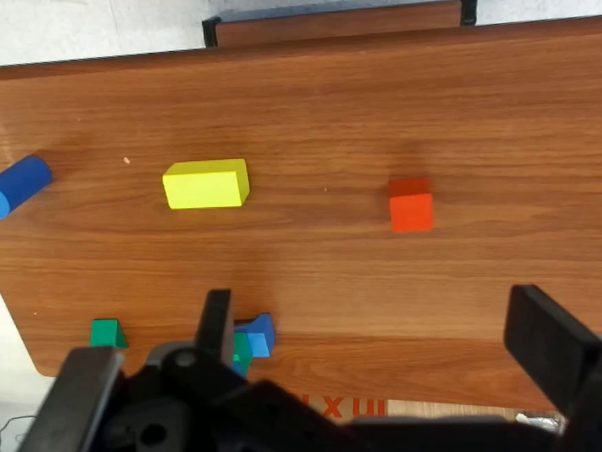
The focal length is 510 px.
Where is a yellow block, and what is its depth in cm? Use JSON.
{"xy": [205, 184], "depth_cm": 38.7}
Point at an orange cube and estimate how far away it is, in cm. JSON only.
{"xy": [407, 191], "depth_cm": 37.6}
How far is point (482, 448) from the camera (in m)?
0.086
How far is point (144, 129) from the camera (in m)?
0.401
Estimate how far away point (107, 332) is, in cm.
51.9
